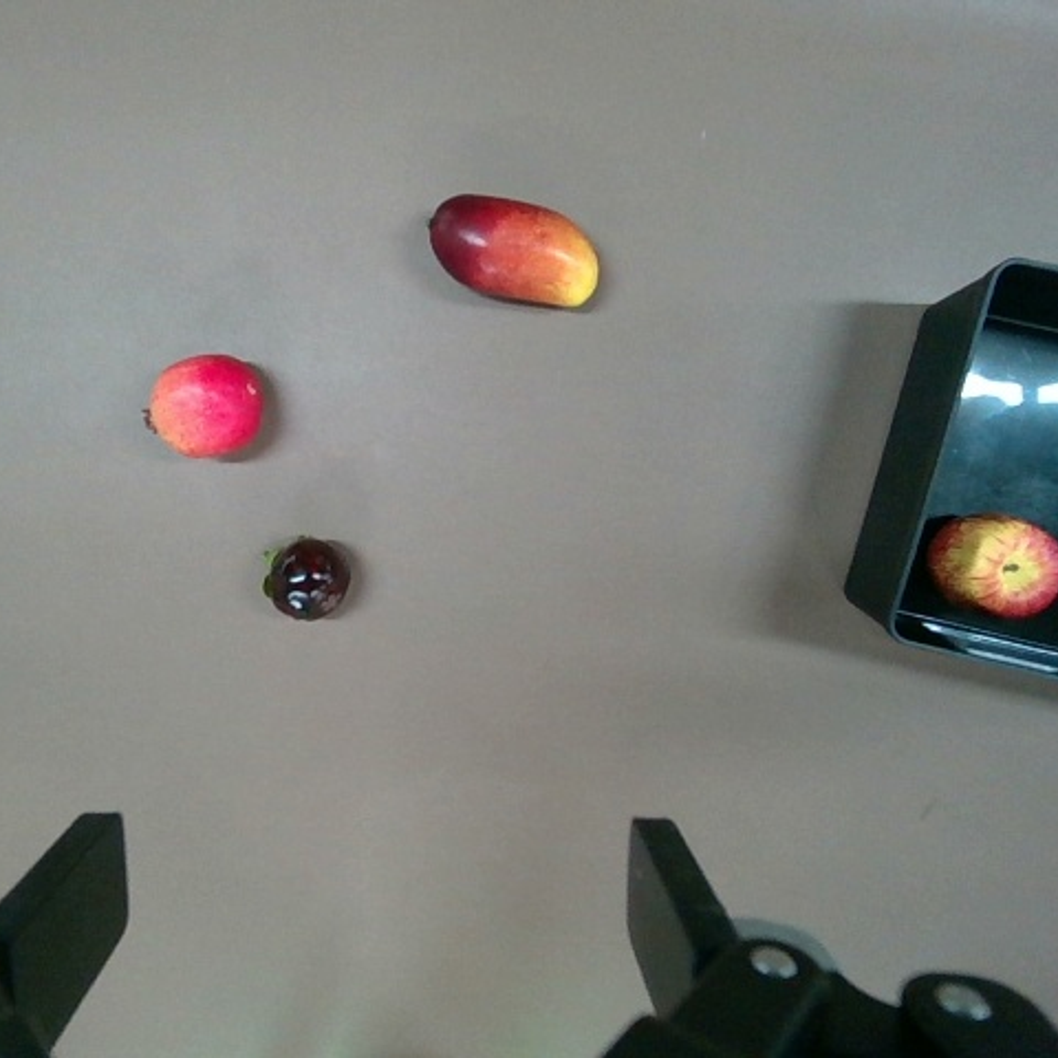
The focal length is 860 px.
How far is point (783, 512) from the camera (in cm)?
63.2
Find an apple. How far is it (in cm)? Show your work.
Position in the image: (997, 567)
Opposite edges: (981, 609), (1011, 519)
Size in pixels = √((1011 - 981)² + (609 - 519)²) = 95 px
Physical size ≈ 6.3 cm
Depth = focal length × physical size / size in pixels = 860 × 6.3 / 95 = 57.0 cm
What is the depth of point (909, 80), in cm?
59.1
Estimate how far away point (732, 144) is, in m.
0.607
